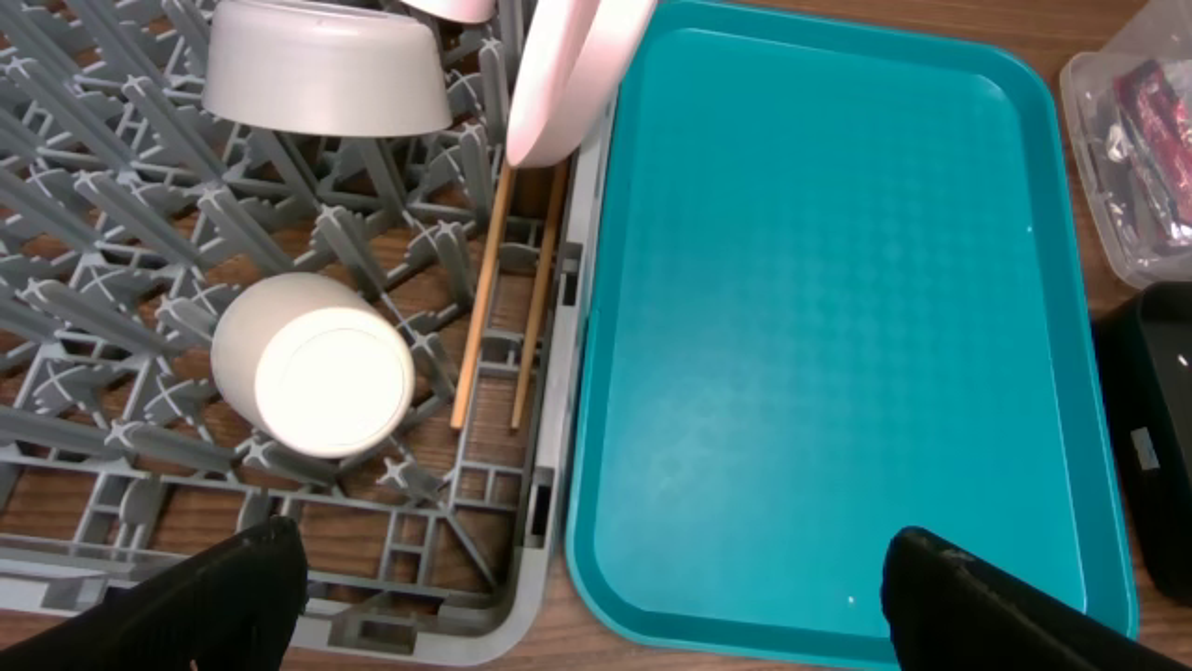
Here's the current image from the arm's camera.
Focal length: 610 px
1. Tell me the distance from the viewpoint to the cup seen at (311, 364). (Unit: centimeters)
The camera is 22 cm from the cup seen at (311, 364).
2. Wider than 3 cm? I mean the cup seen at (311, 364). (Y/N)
Y
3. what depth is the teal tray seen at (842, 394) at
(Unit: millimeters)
Approximately 352 mm.
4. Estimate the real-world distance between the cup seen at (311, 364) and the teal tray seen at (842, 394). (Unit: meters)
That's roughly 0.28 m.
